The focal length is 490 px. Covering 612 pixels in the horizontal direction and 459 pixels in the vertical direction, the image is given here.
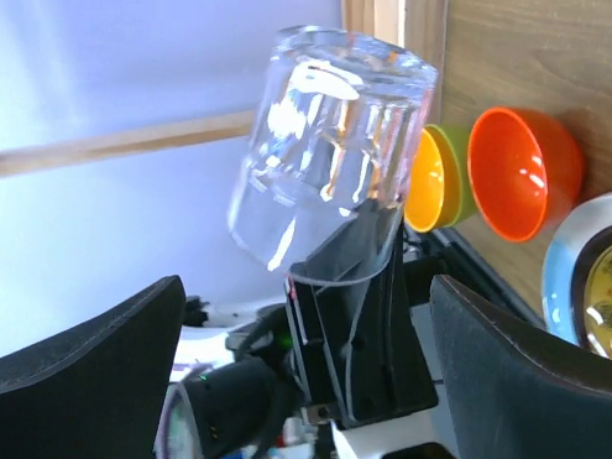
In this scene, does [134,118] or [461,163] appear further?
[134,118]

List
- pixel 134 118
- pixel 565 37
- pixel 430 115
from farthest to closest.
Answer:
1. pixel 134 118
2. pixel 430 115
3. pixel 565 37

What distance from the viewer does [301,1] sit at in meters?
0.72

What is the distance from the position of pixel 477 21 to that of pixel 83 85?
55.3cm

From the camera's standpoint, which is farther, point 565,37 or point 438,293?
point 565,37

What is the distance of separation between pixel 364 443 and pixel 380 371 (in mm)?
42

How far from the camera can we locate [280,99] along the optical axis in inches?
7.25

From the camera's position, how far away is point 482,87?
492 millimetres

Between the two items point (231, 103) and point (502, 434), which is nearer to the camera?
point (502, 434)

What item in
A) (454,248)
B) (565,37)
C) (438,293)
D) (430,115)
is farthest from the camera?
(454,248)

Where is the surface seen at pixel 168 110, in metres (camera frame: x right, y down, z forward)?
(-0.214, -0.185, 0.763)

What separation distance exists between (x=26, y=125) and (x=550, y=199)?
717mm

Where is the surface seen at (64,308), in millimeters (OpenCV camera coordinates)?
(-446, 146, 915)

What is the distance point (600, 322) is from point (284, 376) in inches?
9.21

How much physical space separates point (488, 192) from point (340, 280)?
10.93 inches

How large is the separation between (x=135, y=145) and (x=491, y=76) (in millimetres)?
440

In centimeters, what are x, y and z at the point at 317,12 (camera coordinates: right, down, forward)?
(1.7, -33.1, 73.4)

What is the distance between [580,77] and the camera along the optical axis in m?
0.36

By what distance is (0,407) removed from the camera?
67 millimetres

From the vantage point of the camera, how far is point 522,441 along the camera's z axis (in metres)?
0.08

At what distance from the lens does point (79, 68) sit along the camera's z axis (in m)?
0.70

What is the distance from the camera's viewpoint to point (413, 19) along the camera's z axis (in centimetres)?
52.3

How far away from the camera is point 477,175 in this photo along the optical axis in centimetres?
43.7
